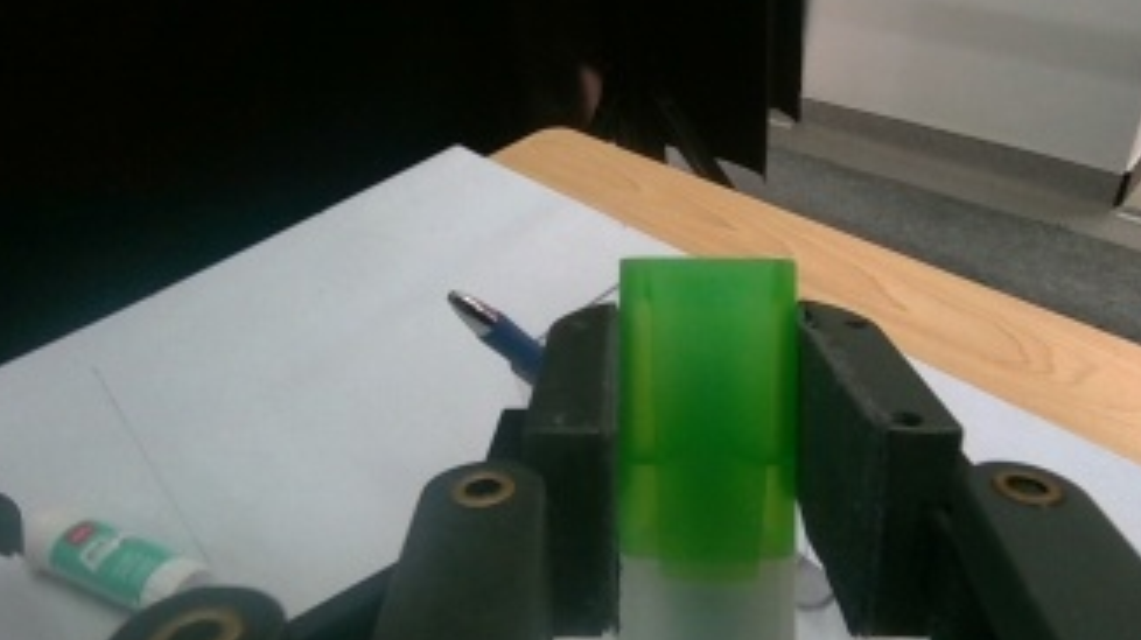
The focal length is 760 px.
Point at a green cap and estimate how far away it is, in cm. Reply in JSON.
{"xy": [705, 306], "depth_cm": 9.4}
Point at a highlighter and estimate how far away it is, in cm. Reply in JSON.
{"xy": [705, 456], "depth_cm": 9.3}
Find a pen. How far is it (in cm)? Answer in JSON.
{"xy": [498, 333], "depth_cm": 24.3}
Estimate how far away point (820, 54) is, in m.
1.839
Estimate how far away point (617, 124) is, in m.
1.615
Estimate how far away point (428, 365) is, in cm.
41.8
